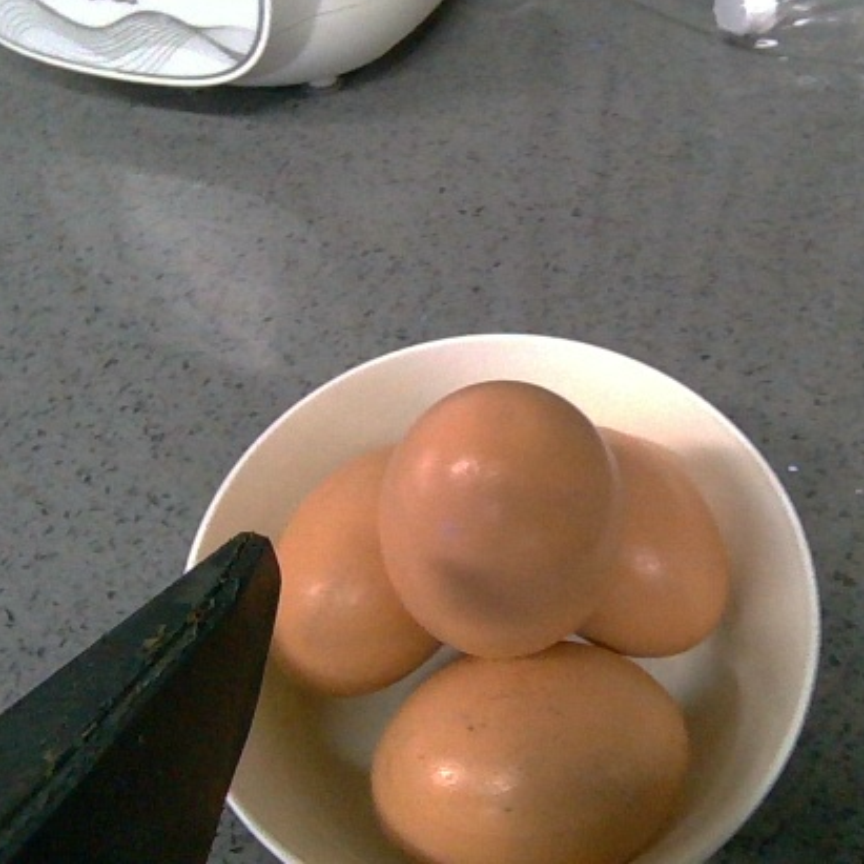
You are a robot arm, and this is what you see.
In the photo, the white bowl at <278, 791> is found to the left of the gripper.
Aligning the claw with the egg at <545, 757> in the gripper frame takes 1 cm left and 5 cm down.
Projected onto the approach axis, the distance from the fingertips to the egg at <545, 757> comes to 1 cm.
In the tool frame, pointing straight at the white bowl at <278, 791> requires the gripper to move down.
